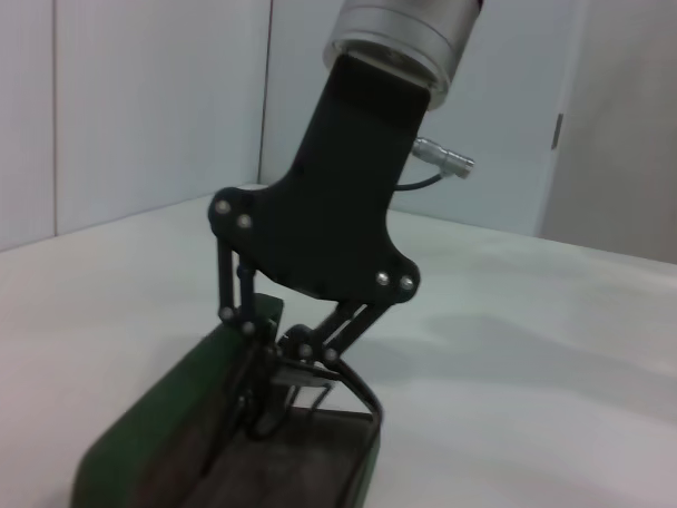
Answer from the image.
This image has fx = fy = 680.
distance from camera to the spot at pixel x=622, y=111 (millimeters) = 1836
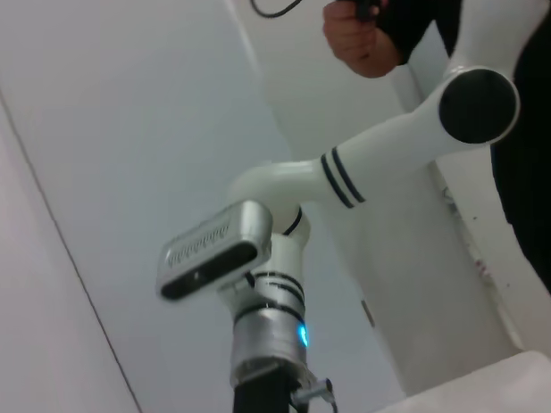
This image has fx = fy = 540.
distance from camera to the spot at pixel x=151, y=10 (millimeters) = 848
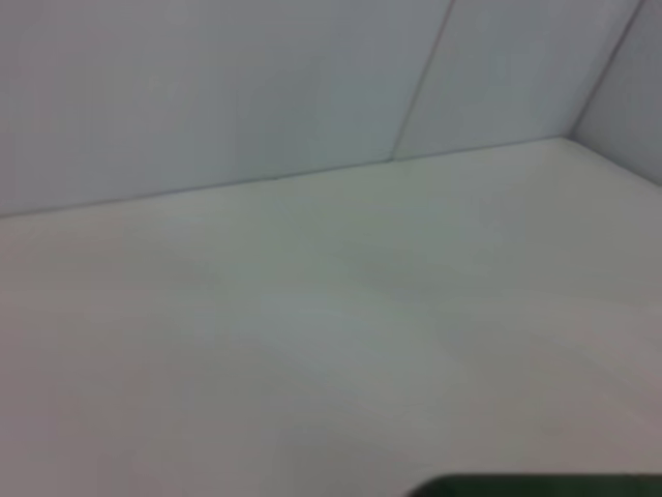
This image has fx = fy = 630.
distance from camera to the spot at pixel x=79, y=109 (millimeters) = 323
